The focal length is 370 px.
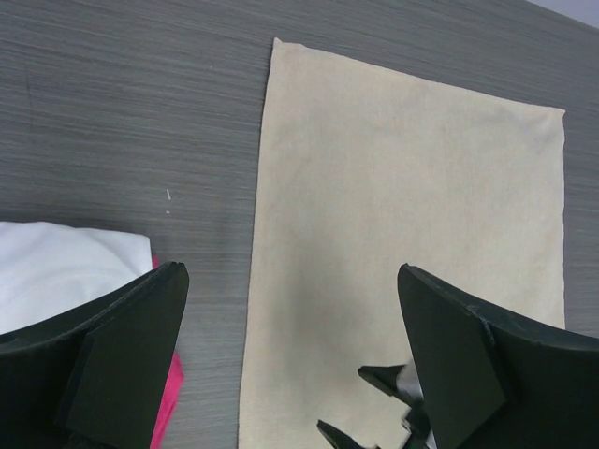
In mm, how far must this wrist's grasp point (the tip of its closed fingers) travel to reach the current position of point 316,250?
273

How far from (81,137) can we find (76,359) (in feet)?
1.10

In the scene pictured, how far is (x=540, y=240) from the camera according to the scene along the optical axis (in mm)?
549

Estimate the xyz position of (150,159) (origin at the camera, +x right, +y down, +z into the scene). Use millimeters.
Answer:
(-150, -67, 365)

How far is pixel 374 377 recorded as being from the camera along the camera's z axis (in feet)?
1.16

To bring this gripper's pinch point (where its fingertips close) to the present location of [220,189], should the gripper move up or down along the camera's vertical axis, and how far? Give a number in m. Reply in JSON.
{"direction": "up", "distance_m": 0.057}

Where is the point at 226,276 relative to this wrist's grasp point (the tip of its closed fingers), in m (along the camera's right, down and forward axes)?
(-0.073, 0.034, 0.234)

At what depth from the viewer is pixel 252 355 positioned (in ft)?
1.27

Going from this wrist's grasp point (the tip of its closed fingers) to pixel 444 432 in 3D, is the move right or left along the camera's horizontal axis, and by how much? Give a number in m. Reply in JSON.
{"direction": "right", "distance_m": 0.045}

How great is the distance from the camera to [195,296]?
1.217 feet

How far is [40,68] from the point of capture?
33.8cm

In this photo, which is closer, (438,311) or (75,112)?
(438,311)

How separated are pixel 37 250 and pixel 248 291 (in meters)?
0.19

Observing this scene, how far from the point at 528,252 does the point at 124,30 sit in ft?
1.94

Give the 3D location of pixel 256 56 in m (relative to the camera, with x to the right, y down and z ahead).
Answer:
(-0.049, -0.192, 0.413)

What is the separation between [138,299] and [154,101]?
0.32m

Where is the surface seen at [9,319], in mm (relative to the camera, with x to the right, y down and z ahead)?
(-216, 69, 269)

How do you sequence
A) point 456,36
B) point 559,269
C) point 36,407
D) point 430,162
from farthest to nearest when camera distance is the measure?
point 559,269, point 456,36, point 430,162, point 36,407

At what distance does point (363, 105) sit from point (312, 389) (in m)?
0.34

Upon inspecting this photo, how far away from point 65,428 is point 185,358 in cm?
31.3

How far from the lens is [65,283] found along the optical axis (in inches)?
11.22

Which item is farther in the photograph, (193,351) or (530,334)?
(193,351)

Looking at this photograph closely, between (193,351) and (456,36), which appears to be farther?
(456,36)

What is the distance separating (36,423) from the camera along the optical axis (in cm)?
6.5

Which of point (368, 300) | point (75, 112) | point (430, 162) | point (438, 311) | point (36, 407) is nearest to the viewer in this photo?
point (36, 407)

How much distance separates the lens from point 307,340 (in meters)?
0.41

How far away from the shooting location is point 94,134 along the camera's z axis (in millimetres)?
349
